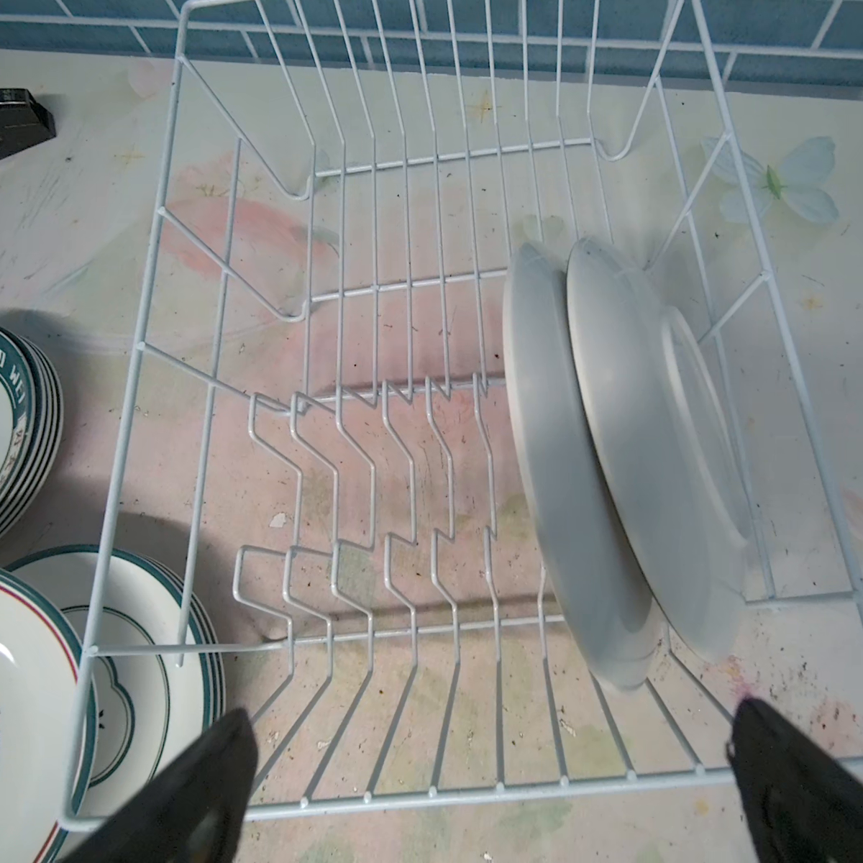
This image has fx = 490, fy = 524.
Question: A person stands in front of the camera, facing it. Which of their hands, right or left, is farther from the pale plate near (608, 603)?
Answer: right

Question: As a diptych made by cutting this image in two, which panel omits the pale plate near (608, 603), left or right?
Answer: left

